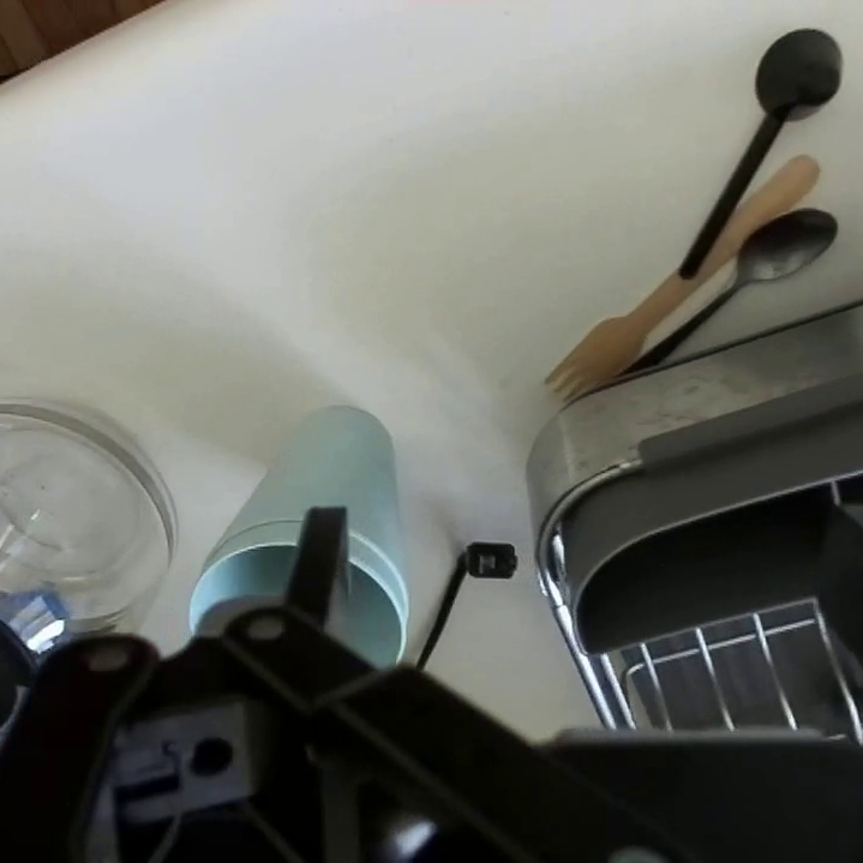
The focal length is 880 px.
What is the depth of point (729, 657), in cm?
46.0
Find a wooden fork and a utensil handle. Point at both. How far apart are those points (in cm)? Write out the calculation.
Wooden fork: at (604, 354), depth: about 44.1 cm
Utensil handle: at (796, 177), depth: about 39.3 cm
Gap across the image: about 10.6 cm
Depth gap = 44.1 - 39.3 = 4.8 cm
Total distance = sqrt(gap across the image^2 + depth gap^2) = sqrt(10.6^2 + 4.8^2) = 11.6 cm
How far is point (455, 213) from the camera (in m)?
0.411
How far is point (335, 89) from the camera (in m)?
0.386
